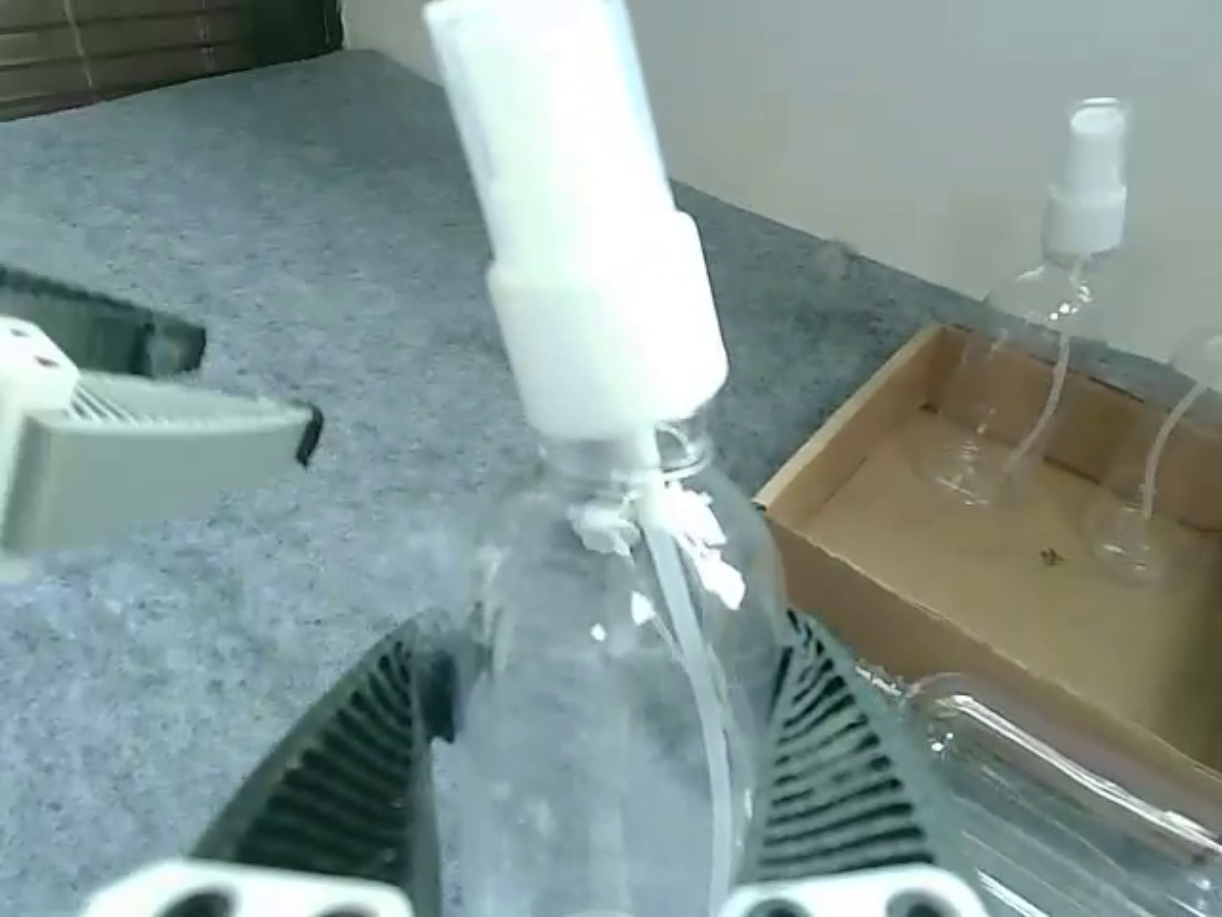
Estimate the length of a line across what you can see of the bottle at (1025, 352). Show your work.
Actual size ≈ 14.1 cm
Edges: (959, 497), (1125, 136)
Size in pixels = √((1125 − 959)² + (497 − 136)²) = 397 px
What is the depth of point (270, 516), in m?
0.304
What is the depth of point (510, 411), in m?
0.359
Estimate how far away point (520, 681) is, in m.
0.107
